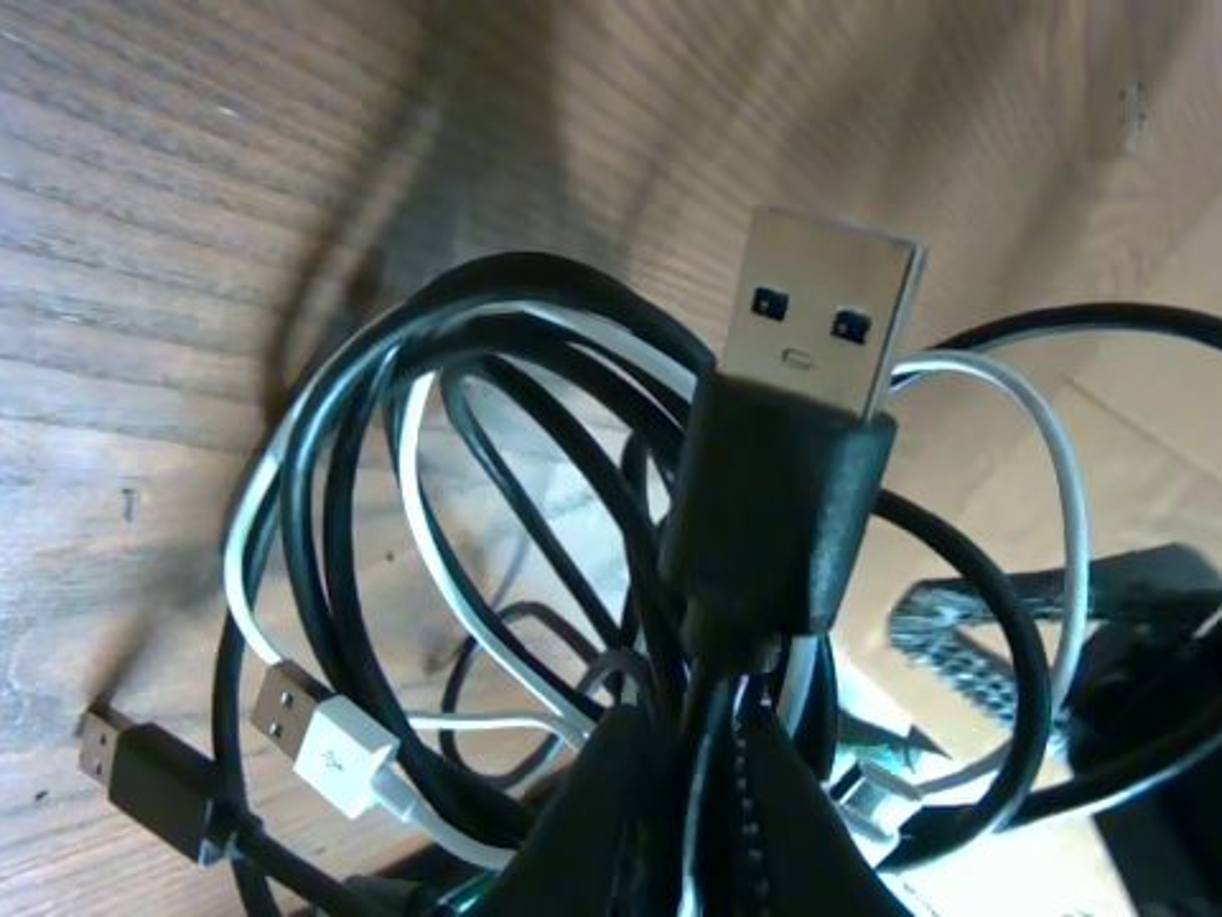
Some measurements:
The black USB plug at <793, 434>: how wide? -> 2.3 centimetres
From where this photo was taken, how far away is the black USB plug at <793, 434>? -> 9.2 centimetres
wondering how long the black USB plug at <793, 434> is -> 5.0 centimetres
